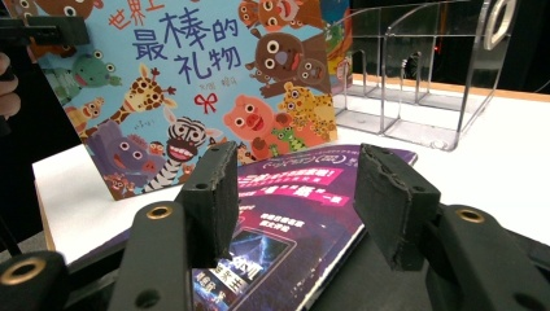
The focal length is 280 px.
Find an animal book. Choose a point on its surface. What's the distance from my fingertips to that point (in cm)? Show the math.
Where the fingertips would meet: pixel (296, 172), depth ≈ 11.2 cm
Animal book: pixel (195, 74), depth ≈ 27.3 cm
Forward = object depth − fingertip depth = 27.3 − 11.2 = 16.1 cm
Right of the fingertips ≈ -8.5 cm
Down from the fingertips ≈ -8.5 cm
Total distance = √(forward² + right² + down²) = √(16.1² + (-8.5)² + (-8.5)²) = 20.1 cm
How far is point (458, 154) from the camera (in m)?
0.284
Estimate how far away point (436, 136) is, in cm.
31.3
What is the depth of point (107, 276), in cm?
6.8
